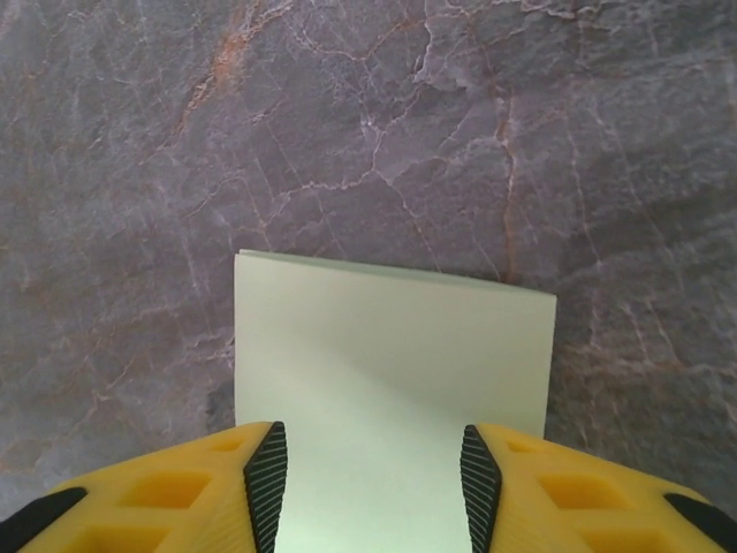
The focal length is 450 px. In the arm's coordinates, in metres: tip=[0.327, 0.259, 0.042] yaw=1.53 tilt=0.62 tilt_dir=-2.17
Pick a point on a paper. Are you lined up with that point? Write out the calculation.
Paper: pixel (374, 362)
Spot straight below the gripper: (420, 403)
Error right in the image ≈ -0.013 m
Error up in the image ≈ 0.008 m
Image right, in the arm's axes = (cos(yaw), sin(yaw)) = (cos(1.53), sin(1.53)) = (0.041, 0.999)
Image up, in the arm's axes = (-sin(yaw), cos(yaw)) = (-0.999, 0.041)
Move = error right · image right + error up · image up = -0.013 · (0.041, 0.999) + 0.008 · (-0.999, 0.041) = (-0.009, -0.013) m
Target = tip + move = (0.327, 0.259) + (-0.009, -0.013) = (0.318, 0.246) m
Length of the move = √((-0.009)² + (-0.013)²) = 0.016 m
Lined up (within 0.02 m)? 0.016 < 0.02, so yes
